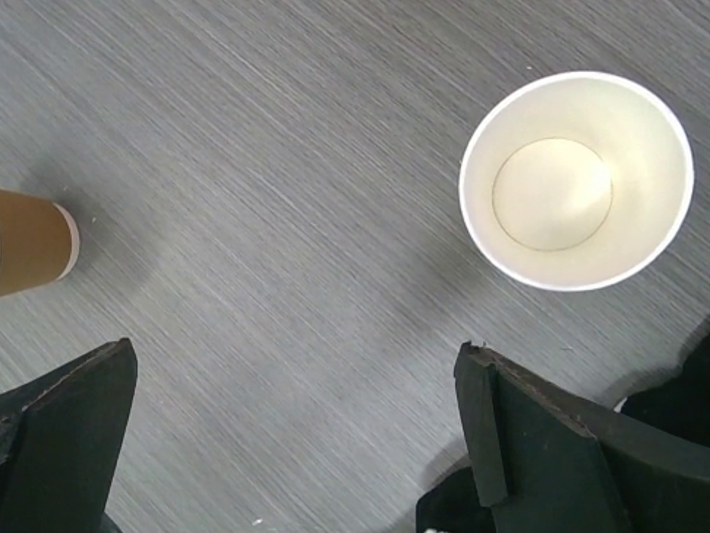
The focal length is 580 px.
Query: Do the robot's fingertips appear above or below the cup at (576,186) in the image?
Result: below
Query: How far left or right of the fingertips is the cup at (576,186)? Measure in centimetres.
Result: 14.9 centimetres right
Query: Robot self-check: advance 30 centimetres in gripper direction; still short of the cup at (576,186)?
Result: no
